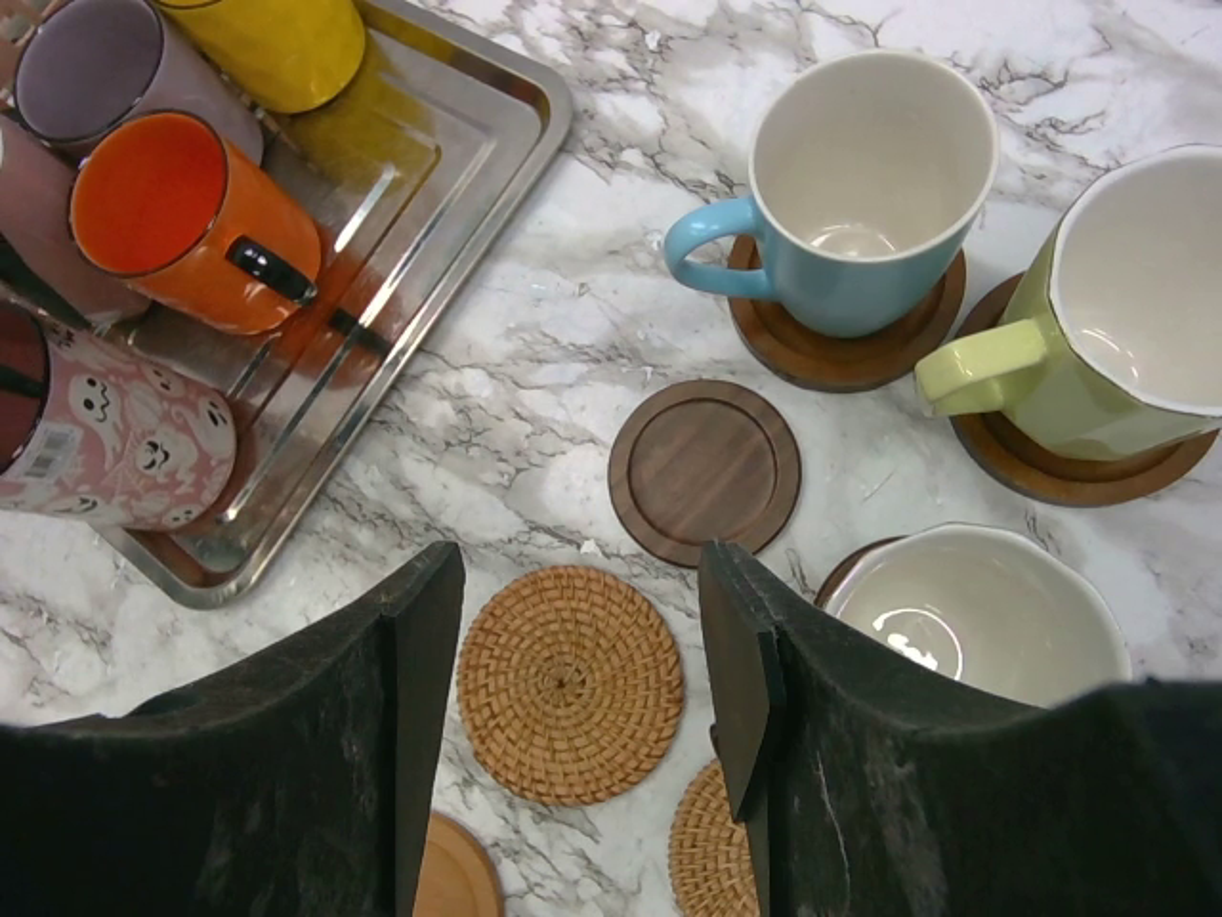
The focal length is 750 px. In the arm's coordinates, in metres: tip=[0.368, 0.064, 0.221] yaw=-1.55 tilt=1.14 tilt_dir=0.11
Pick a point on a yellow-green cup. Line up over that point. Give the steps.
Yellow-green cup: pixel (1146, 287)
Where the gripper would land: (685, 610)
Gap right in the picture ≈ 0.173 m
Gap up in the picture ≈ 0.101 m
Picture right, in the arm's axes = (cos(yaw), sin(yaw)) = (cos(-1.55), sin(-1.55)) = (0.021, -1.000)
Picture up, in the arm's axes = (-sin(yaw), cos(yaw)) = (1.000, 0.021)
Move = gap right × picture right + gap up × picture up = 0.173 × (0.021, -1.000) + 0.101 × (1.000, 0.021) = (0.105, -0.171) m
Target = tip + move = (0.368, 0.064) + (0.105, -0.171) = (0.473, -0.107) m
Length of the move = √(0.105² + (-0.171)²) = 0.201 m
Lined up before the move (within 0.02 m)? 0.201 ≥ 0.02, so no
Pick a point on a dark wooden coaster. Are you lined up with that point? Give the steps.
Dark wooden coaster: pixel (705, 472)
Where the gripper would land: (685, 610)
Gap right in the picture ≈ 0.012 m
Gap up in the picture ≈ 0.062 m
Picture right, in the arm's axes = (cos(yaw), sin(yaw)) = (cos(-1.55), sin(-1.55)) = (0.021, -1.000)
Picture up, in the arm's axes = (-sin(yaw), cos(yaw)) = (1.000, 0.021)
Move = gap right × picture right + gap up × picture up = 0.012 × (0.021, -1.000) + 0.062 × (1.000, 0.021) = (0.062, -0.011) m
Target = tip + move = (0.368, 0.064) + (0.062, -0.011) = (0.430, 0.053) m
Length of the move = √(0.062² + (-0.011)²) = 0.063 m
Lined up (within 0.02 m)? 0.063 ≥ 0.02, so no
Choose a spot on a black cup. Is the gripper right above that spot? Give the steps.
Black cup: pixel (974, 612)
Where the gripper would land: (685, 610)
Gap right in the picture ≈ 0.107 m
Gap up in the picture ≈ -0.007 m
Picture right, in the arm's axes = (cos(yaw), sin(yaw)) = (cos(-1.55), sin(-1.55)) = (0.021, -1.000)
Picture up, in the arm's axes = (-sin(yaw), cos(yaw)) = (1.000, 0.021)
Move = gap right × picture right + gap up × picture up = 0.107 × (0.021, -1.000) + (-0.007) × (1.000, 0.021) = (-0.005, -0.107) m
Target = tip + move = (0.368, 0.064) + (-0.005, -0.107) = (0.363, -0.043) m
Length of the move = √((-0.005)² + (-0.107)²) = 0.107 m
Lined up (within 0.02 m)? 0.107 ≥ 0.02, so no
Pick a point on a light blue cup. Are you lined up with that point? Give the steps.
Light blue cup: pixel (869, 161)
Where the gripper would land: (685, 610)
Gap right in the picture ≈ 0.089 m
Gap up in the picture ≈ 0.173 m
Picture right, in the arm's axes = (cos(yaw), sin(yaw)) = (cos(-1.55), sin(-1.55)) = (0.021, -1.000)
Picture up, in the arm's axes = (-sin(yaw), cos(yaw)) = (1.000, 0.021)
Move = gap right × picture right + gap up × picture up = 0.089 × (0.021, -1.000) + 0.173 × (1.000, 0.021) = (0.175, -0.085) m
Target = tip + move = (0.368, 0.064) + (0.175, -0.085) = (0.543, -0.021) m
Length of the move = √(0.175² + (-0.085)²) = 0.195 m
Lined up (within 0.02 m)? 0.195 ≥ 0.02, so no
